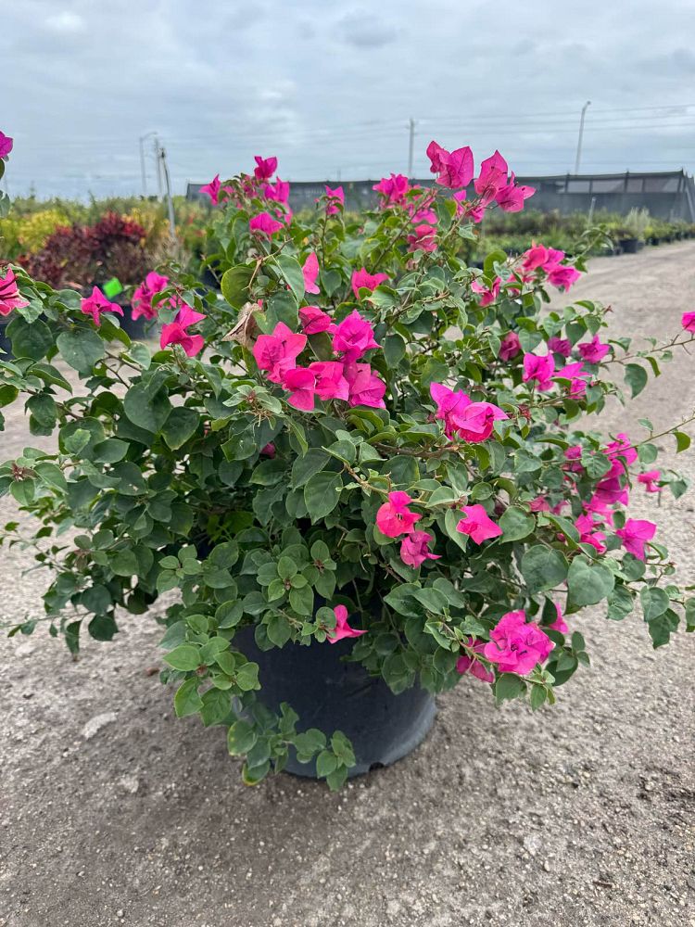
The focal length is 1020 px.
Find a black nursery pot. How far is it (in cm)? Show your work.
Position in the image: (341, 702)
Edges: (233, 644), (421, 741)
Span in the image = sqrt((421 - 233)**2 + (741 - 644)**2) = 212 px
Real span ~ 37.2 cm
Depth = focal length * real span / span in the image = 1020 * 37.2 / 212 = 179.0 cm
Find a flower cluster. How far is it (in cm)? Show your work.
Position in the image: (342, 347)
Edges: (312, 410), (357, 271)
Span in the image = sqrt((357 - 312)**2 + (410 - 271)**2) = 146 px
Real span ~ 18.7 cm
Depth = focal length * real span / span in the image = 1020 * 18.7 / 146 = 130.6 cm
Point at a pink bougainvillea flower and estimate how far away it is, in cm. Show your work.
Position in the image: (517, 644)
Edges: (486, 643), (552, 647)
Span in the image = sqrt((552 - 486)**2 + (647 - 643)**2) = 66 px
Real span ~ 9.1 cm
Depth = focal length * real span / span in the image = 1020 * 9.1 / 66 = 140.6 cm
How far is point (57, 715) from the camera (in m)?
2.06
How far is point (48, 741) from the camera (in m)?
1.98
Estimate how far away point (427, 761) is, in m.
1.94
